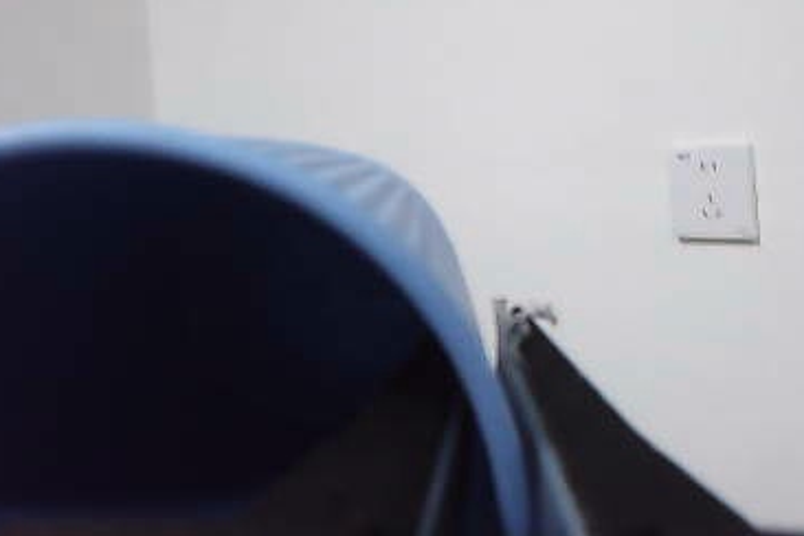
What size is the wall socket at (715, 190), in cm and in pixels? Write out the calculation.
True span ~ 9.2 cm
Edge pixels: (715, 141), (715, 240)
Span in pixels = 240 - 141 = 99 px
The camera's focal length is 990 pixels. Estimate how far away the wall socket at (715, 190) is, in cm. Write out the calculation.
Depth = focal length * true span / span in pixels = 990 * 9.2 / 99 = 92.0 cm
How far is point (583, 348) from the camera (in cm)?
102.0
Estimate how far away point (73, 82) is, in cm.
130.9
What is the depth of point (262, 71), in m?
1.269
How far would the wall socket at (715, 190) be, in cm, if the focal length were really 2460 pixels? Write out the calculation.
Depth = focal length * true span / span in pixels = 2460 * 9.2 / 99 = 228.6 cm
